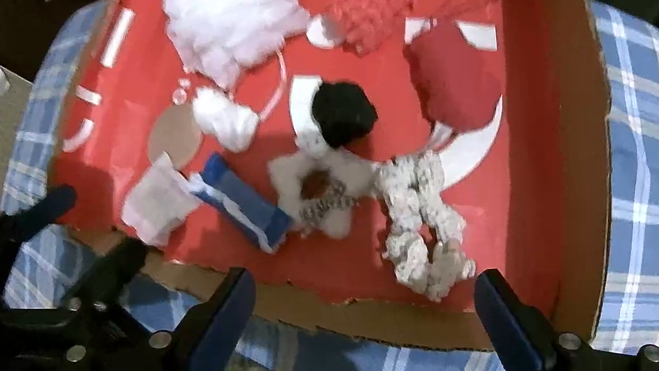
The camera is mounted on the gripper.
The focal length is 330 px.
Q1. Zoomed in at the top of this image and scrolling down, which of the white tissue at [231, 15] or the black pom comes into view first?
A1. the white tissue

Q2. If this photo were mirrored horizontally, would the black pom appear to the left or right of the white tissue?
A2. left

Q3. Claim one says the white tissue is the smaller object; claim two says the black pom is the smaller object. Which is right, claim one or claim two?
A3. claim two

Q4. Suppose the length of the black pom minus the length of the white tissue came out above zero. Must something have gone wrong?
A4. yes

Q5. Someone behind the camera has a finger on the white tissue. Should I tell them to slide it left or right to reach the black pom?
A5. right

